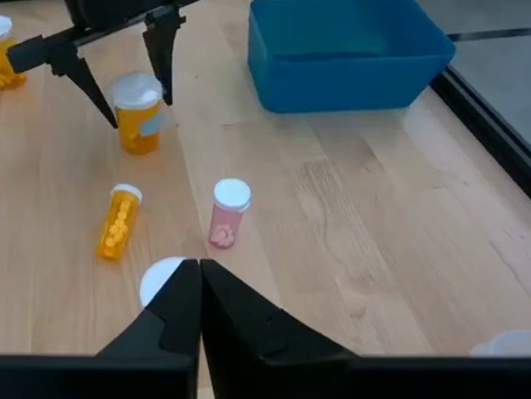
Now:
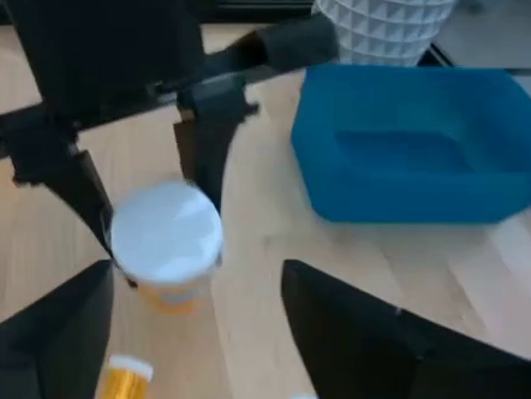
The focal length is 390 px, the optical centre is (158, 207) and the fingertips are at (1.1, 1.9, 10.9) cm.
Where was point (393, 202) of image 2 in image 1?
[317, 90]
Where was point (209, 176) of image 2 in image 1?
[164, 56]
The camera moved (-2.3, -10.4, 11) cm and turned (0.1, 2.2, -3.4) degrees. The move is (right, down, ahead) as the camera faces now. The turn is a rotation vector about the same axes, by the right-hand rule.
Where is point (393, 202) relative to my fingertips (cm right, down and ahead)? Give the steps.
Match in image 1: (317, 90)
Lens distortion: small
Corrected for the turn = (317, 90) rotated by (-0.1, -2.2, 3.4) degrees = (306, 102)
Shift in y = 102 - 202 = -100 px
Pixels from centre = 102 - 207 = -105 px
Depth = (focal length · move down - pixels from centre · move ahead) / shift = (390 · (-10.4) - (-105) · 11) / (-100) = (-4056 - (-1155)) / (-100) = -2901 / (-100) = 29.0 cm
Right of the camera = (x - centre x) · depth / focal length = (393 - 158) · 29.0 / 390 = 17.5 cm
Down from the camera = (y - centre y) · depth / focal length = (202 - 207) · 29.0 / 390 = -0.4 cm
Offset = (right, down, depth) - fingertips = (17.5, -0.4, 29.0) - (1.1, 1.9, 10.9) = (16.4, -2.3, 18.1) cm
Is that point where the fingertips would close? no
